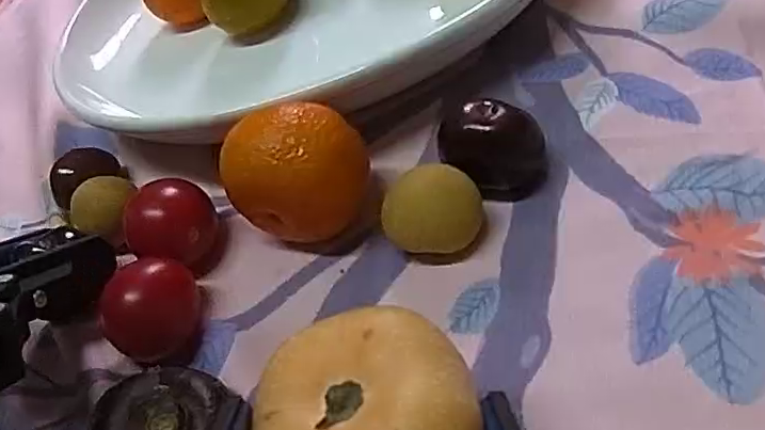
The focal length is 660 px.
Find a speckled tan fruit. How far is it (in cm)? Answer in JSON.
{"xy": [368, 428], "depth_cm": 10.3}
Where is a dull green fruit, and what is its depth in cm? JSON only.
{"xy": [433, 211], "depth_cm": 17.7}
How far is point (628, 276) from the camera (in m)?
0.162
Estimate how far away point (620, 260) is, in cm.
16.7
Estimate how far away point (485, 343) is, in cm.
16.6
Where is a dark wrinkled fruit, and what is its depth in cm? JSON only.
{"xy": [493, 139], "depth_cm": 18.1}
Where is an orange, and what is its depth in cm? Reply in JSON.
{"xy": [291, 163], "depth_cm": 17.9}
